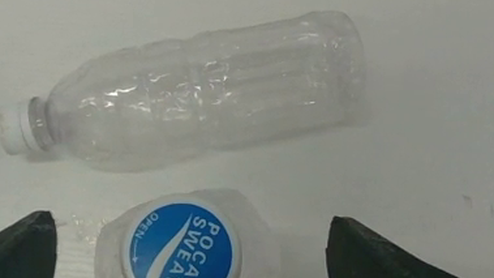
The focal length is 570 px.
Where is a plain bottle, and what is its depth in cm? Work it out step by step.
Position in the image: (170, 99)
Endpoints: (0, 137), (363, 60)
Apparent span = √((363 - 0)² + (137 - 60)²) = 371 px
Real span ≈ 23.5 cm
Depth = focal length × real span / apparent span = 570 × 23.5 / 371 = 36.1 cm
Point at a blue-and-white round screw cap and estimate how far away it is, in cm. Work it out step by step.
Position in the image: (180, 251)
Endpoints: (123, 255), (240, 255)
Apparent span = 240 - 123 = 117 px
Real span ≈ 2.8 cm
Depth = focal length × real span / apparent span = 570 × 2.8 / 117 = 13.6 cm
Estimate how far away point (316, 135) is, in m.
0.364
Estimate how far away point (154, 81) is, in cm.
32.1
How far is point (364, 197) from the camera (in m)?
0.355
